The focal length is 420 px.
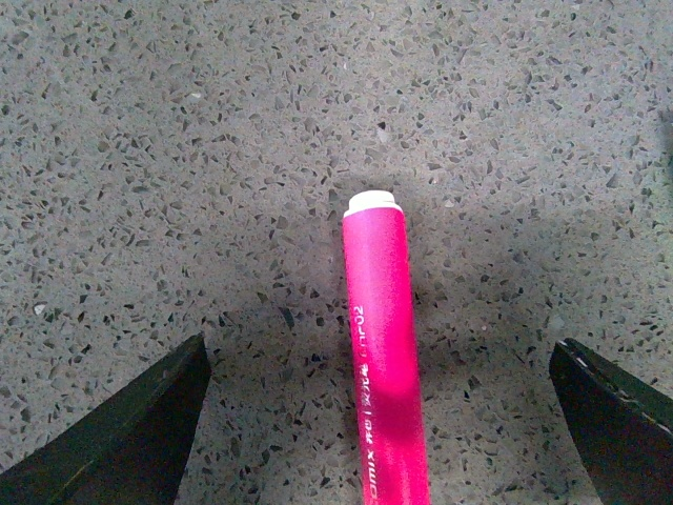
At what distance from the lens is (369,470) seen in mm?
91

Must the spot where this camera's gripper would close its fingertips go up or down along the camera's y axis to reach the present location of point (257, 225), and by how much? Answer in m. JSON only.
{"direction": "up", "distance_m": 0.031}

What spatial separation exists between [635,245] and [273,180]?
9.9cm

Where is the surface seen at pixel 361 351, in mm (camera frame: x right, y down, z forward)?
(6, 21, 95)

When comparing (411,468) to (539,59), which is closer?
(411,468)

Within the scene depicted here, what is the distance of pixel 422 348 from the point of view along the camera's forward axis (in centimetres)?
10.5

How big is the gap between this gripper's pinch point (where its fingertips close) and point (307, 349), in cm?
1.5

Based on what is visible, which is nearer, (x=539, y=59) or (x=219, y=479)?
(x=219, y=479)

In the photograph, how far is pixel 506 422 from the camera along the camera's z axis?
0.103 meters

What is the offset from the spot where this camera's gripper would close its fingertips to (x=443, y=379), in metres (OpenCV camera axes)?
(0.019, 0.008, 0.003)

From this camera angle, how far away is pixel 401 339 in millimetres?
94

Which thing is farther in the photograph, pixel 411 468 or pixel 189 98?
pixel 189 98

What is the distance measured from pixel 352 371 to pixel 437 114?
2.89 inches

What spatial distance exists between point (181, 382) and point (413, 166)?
0.078m

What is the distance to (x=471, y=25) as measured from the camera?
121 millimetres

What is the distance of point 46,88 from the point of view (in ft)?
0.370

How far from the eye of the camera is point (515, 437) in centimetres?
10.2

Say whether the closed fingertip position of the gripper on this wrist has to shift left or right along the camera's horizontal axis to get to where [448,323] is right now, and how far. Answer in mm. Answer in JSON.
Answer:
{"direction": "right", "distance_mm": 20}

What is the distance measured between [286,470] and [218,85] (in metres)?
0.101

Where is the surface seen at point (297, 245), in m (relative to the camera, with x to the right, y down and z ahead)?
(-0.010, -0.003, 0.108)

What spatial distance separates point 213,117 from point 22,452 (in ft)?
0.309

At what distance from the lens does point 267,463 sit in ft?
0.324

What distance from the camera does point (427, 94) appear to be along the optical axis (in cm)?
11.7

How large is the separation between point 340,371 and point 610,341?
0.230 ft

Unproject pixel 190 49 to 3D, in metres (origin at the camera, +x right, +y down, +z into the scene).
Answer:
(-0.041, -0.058, 0.116)
